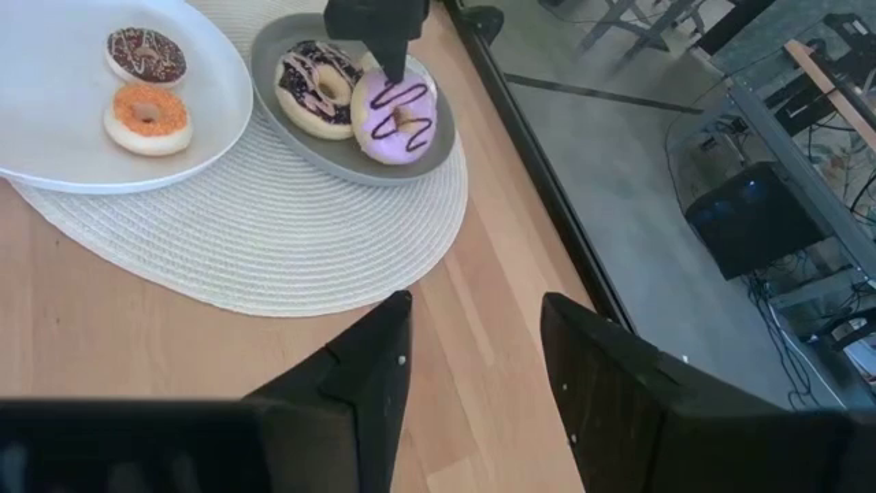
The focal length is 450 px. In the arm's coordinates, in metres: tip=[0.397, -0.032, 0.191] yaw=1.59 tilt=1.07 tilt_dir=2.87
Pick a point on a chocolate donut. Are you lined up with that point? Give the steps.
Chocolate donut: at (144, 56)
Spot straight below the gripper: (292, 463)
Offset right in the image ≈ -0.157 m
Offset up in the image ≈ 0.237 m
Image right, in the arm's axes = (cos(yaw), sin(yaw)) = (cos(1.59), sin(1.59)) = (-0.019, 1.000)
Image up, in the arm's axes = (-sin(yaw), cos(yaw)) = (-1.000, -0.019)
Move = offset right × image right + offset up × image up = -0.157 × (-0.019, 1.000) + 0.237 × (-1.000, -0.019) = (-0.234, -0.162) m
Target = tip + move = (0.397, -0.032) + (-0.234, -0.162) = (0.163, -0.194) m
Distance to move = √((-0.234)² + (-0.162)²) = 0.285 m
Lined up (within 0.02 m)? 0.285 ≥ 0.02, so no
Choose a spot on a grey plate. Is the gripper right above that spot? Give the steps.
Grey plate: at (338, 156)
Spot straight below the gripper: (292, 463)
Offset right in the image ≈ -0.011 m (measured in the arm's xy plane; from this camera angle, the point appears right of the landing spot)
Offset up in the image ≈ 0.228 m
Image right, in the arm's axes = (cos(yaw), sin(yaw)) = (cos(1.59), sin(1.59)) = (-0.019, 1.000)
Image up, in the arm's axes = (-sin(yaw), cos(yaw)) = (-1.000, -0.019)
Move = offset right × image right + offset up × image up = -0.011 × (-0.019, 1.000) + 0.228 × (-1.000, -0.019) = (-0.228, -0.015) m
Target = tip + move = (0.397, -0.032) + (-0.228, -0.015) = (0.169, -0.047) m
Distance to move = √((-0.228)² + (-0.015)²) = 0.228 m
Lined up (within 0.02 m)? 0.228 ≥ 0.02, so no
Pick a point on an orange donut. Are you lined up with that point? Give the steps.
Orange donut: at (147, 123)
Spot straight below the gripper: (292, 463)
Offset right in the image ≈ -0.136 m
Offset up in the image ≈ 0.179 m
Image right, in the arm's axes = (cos(yaw), sin(yaw)) = (cos(1.59), sin(1.59)) = (-0.019, 1.000)
Image up, in the arm's axes = (-sin(yaw), cos(yaw)) = (-1.000, -0.019)
Move = offset right × image right + offset up × image up = -0.136 × (-0.019, 1.000) + 0.179 × (-1.000, -0.019) = (-0.176, -0.139) m
Target = tip + move = (0.397, -0.032) + (-0.176, -0.139) = (0.221, -0.171) m
Distance to move = √((-0.176)² + (-0.139)²) = 0.224 m
Lined up (within 0.02 m)? 0.224 ≥ 0.02, so no
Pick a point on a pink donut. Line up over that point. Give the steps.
Pink donut: at (393, 110)
Spot straight below the gripper: (292, 463)
Offset right in the image ≈ 0.018 m
Offset up in the image ≈ 0.255 m
Image right, in the arm's axes = (cos(yaw), sin(yaw)) = (cos(1.59), sin(1.59)) = (-0.019, 1.000)
Image up, in the arm's axes = (-sin(yaw), cos(yaw)) = (-1.000, -0.019)
Move = offset right × image right + offset up × image up = 0.018 × (-0.019, 1.000) + 0.255 × (-1.000, -0.019) = (-0.255, 0.013) m
Target = tip + move = (0.397, -0.032) + (-0.255, 0.013) = (0.142, -0.019) m
Distance to move = √((-0.255)² + 0.013²) = 0.255 m
Lined up to begin with (within 0.02 m)? 0.255 ≥ 0.02, so no
